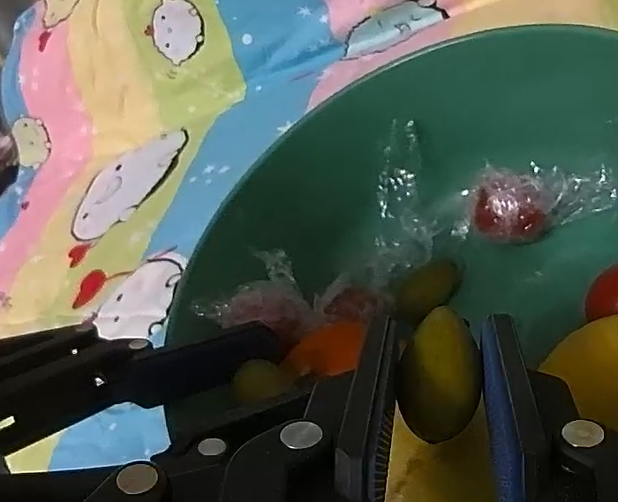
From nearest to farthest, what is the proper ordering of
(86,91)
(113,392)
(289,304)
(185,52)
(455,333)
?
(455,333), (113,392), (289,304), (185,52), (86,91)

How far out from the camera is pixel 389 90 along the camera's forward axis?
23.1cm

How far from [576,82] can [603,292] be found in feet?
0.272

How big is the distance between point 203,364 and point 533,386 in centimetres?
11.5

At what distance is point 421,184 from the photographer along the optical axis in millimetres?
245

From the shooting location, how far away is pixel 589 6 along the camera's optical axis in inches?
12.21

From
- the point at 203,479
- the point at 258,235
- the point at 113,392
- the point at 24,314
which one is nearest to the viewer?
the point at 203,479

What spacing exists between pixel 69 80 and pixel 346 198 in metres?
0.553

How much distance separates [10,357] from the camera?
0.161 metres

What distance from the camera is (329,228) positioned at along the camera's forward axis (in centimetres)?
25.7

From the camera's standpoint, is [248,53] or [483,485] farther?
[248,53]

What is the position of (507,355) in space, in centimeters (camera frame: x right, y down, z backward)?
(3.7, 2.1, -9.9)

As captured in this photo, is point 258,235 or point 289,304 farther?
point 258,235

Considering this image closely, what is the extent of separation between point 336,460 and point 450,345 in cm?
4.2

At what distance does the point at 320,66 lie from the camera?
0.482 metres

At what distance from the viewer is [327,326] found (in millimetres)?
205

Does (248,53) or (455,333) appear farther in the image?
(248,53)

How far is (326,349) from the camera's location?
18.9cm

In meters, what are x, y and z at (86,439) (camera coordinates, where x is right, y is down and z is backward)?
(-0.149, 0.122, -0.318)

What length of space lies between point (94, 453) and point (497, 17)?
1.353ft

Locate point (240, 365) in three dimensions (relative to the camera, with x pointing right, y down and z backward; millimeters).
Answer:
(-24, 39, -183)

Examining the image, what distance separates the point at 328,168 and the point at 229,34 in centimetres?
34.8

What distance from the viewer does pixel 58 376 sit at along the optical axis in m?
0.155
